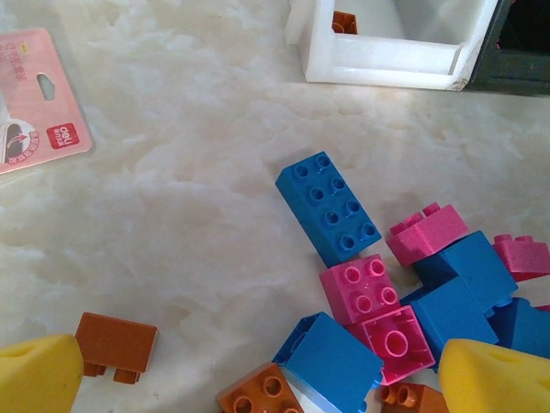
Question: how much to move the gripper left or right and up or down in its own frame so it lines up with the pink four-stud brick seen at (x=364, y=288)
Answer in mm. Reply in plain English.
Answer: The alignment correction needed for the pink four-stud brick seen at (x=364, y=288) in the tool frame is 57 millimetres right and 46 millimetres down.

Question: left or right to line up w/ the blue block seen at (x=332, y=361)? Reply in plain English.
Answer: Compared with the jaws, the blue block seen at (x=332, y=361) is off to the right.

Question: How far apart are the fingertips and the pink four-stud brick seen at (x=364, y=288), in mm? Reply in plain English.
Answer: The gap from the gripper tips to the pink four-stud brick seen at (x=364, y=288) is around 117 millimetres.

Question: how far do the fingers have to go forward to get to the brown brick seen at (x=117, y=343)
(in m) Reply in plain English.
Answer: The approach depth from the fingertips to the brown brick seen at (x=117, y=343) is about 0.04 metres.

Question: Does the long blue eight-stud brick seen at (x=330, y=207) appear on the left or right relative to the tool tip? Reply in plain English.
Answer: The long blue eight-stud brick seen at (x=330, y=207) lies to the gripper's right.

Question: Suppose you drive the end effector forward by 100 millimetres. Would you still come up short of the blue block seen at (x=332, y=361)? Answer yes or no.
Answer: no

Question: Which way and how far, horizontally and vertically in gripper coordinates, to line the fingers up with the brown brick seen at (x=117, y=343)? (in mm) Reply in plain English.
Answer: To center the brown brick seen at (x=117, y=343) on the tool axis, the gripper moves 60 millimetres left and 40 millimetres down.

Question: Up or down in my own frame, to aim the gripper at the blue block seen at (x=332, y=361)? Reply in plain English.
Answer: In the tool frame, the vertical direction toward the blue block seen at (x=332, y=361) is down.

